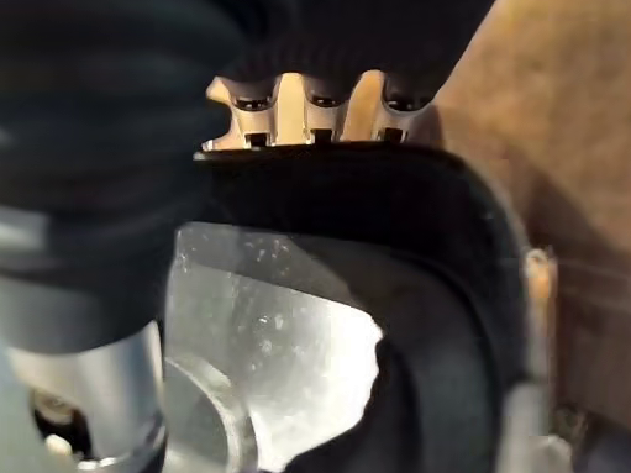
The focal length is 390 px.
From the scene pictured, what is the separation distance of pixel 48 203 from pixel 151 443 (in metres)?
0.068

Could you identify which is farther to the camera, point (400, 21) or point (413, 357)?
point (413, 357)

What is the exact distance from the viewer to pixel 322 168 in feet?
0.486

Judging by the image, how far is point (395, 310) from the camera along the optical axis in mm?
130

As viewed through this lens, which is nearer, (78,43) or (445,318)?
(78,43)

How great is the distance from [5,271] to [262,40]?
0.054 metres

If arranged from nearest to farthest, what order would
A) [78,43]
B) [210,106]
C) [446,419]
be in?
[78,43], [210,106], [446,419]

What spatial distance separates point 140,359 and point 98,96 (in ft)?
0.175

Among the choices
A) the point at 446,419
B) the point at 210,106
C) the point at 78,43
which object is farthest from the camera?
the point at 446,419

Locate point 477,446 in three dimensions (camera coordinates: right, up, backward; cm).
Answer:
(4.3, -5.6, -10.3)

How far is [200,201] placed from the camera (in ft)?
0.234

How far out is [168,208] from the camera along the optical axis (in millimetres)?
65

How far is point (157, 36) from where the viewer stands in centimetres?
4.9

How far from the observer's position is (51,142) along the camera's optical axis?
0.155ft

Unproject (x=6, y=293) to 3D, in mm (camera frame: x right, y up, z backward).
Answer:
(-49, -9, -59)

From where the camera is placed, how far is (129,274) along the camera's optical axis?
0.065m

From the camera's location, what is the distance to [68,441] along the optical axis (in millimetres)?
81

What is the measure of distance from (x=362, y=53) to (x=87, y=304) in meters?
0.074

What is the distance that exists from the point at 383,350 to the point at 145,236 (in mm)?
85

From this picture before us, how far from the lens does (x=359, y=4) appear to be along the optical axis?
0.072 meters

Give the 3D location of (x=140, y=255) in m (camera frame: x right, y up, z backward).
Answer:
(-0.030, -0.003, -0.065)

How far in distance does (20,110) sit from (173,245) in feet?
0.110

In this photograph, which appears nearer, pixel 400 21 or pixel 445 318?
pixel 400 21
